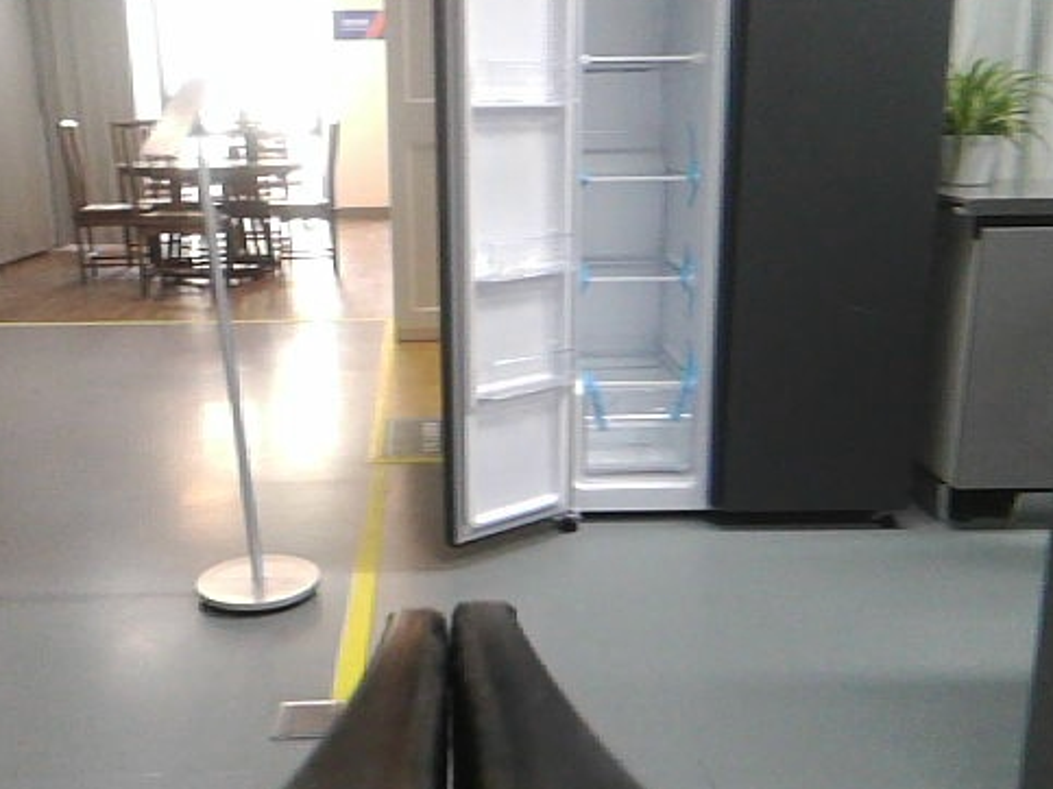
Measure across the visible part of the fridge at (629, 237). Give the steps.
Actual size ≈ 116.8 cm
Edges: (441, 237), (929, 237)
Size in pixels = 929 − 441 = 488 px
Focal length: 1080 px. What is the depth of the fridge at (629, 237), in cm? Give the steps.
Distance = focal length × actual size ÷ size in pixels = 1080 × 116.8 ÷ 488 = 258.5 cm
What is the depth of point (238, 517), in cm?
286.8
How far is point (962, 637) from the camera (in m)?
2.145
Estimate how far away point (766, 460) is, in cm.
269.5
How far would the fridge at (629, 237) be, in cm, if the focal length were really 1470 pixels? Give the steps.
Distance = focal length × actual size ÷ size in pixels = 1470 × 116.8 ÷ 488 = 351.8 cm
